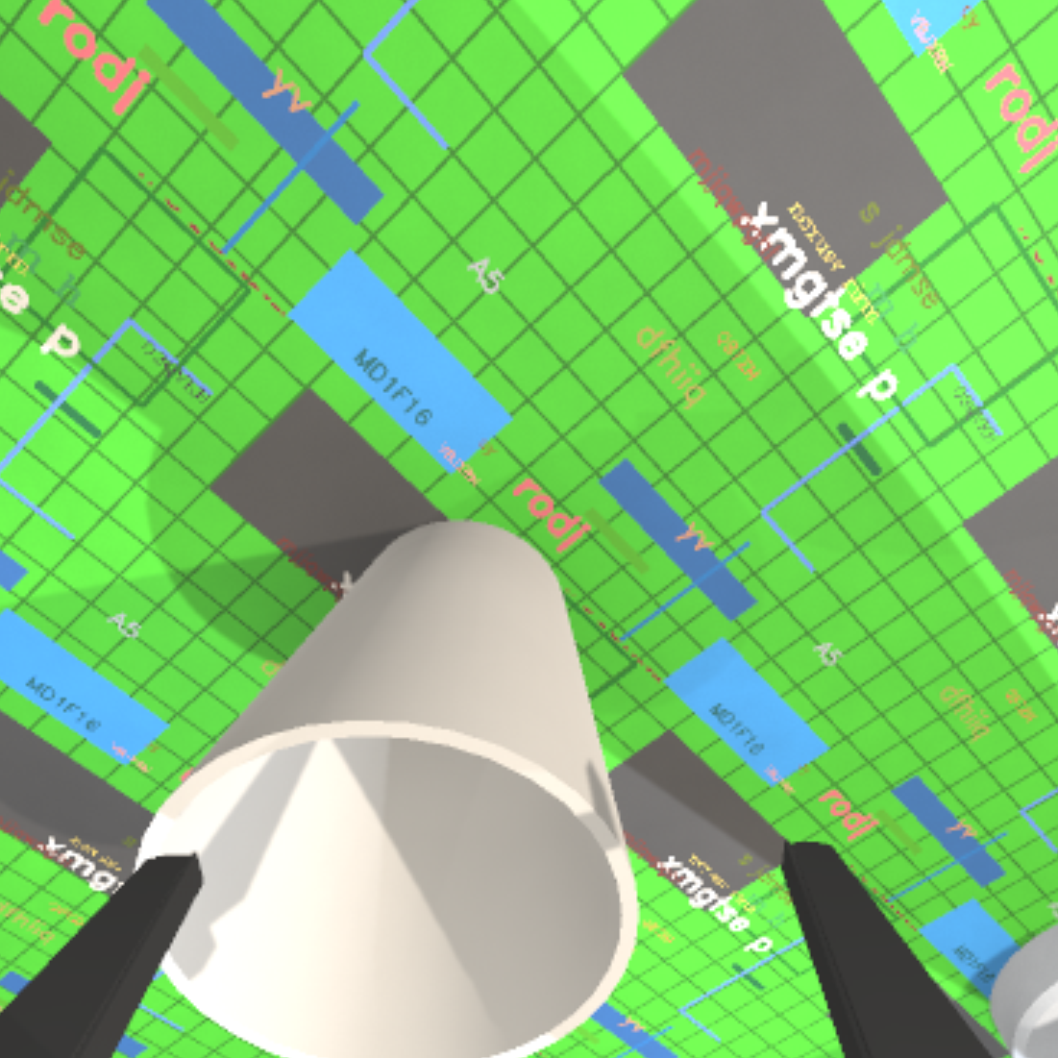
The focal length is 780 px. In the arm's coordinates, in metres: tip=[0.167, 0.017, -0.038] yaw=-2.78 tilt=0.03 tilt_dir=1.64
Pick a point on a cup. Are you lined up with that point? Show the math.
Cup: at (405, 840)
Spot straight below the gripper: (512, 691)
Error right in the picture ~ -0.030 m
Error up in the picture ~ -0.063 m
Picture right, in the arm's axes = (cos(yaw), sin(yaw)) = (cos(-2.78), sin(-2.78)) = (-0.935, -0.354)
Picture up, in the arm's axes = (-sin(yaw), cos(yaw)) = (0.354, -0.935)
Move = error right * picture right + error up * picture up = -0.030 * (-0.935, -0.354) + (-0.063) * (0.354, -0.935) = (0.006, 0.070) m
Goal = tip + move = (0.167, 0.017) + (0.006, 0.070) = (0.173, 0.087) m
Distance to move = sqrt(0.006**2 + 0.070**2) = 0.070 m
Lined up (within 0.02 m)? 0.070 >= 0.02, so no
